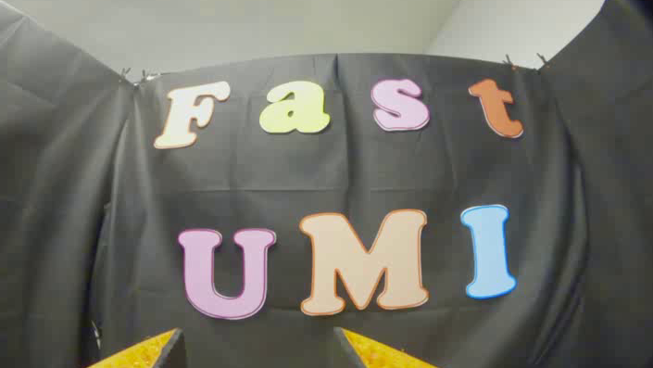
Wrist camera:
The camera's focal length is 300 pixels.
point 433,217 depth from viewpoint = 0.79 m
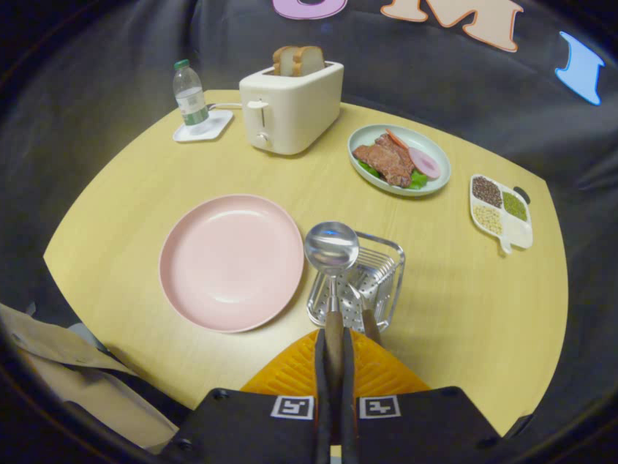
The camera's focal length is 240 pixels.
point 363,66 depth from viewpoint = 0.50 m
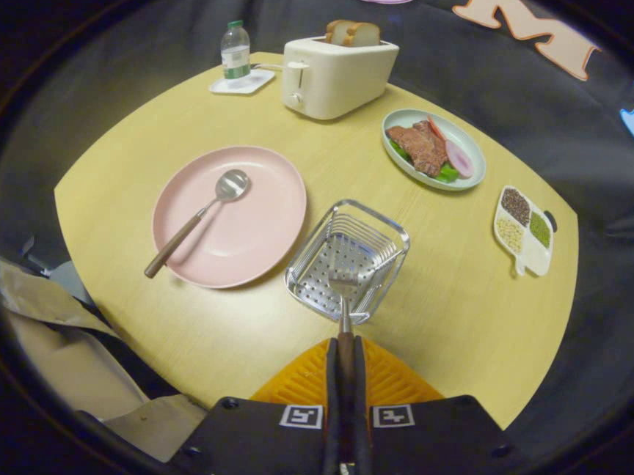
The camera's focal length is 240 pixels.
point 263,300 depth from viewpoint = 0.27 m
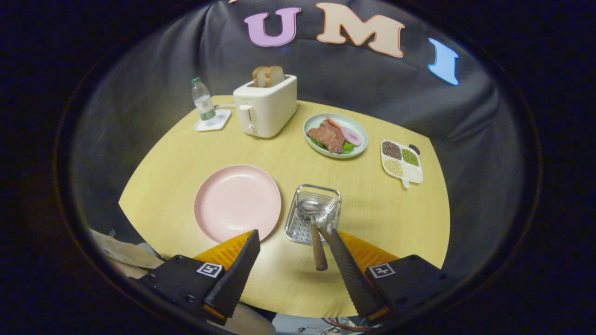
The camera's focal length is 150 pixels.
point 416,96 depth from viewpoint = 0.42 m
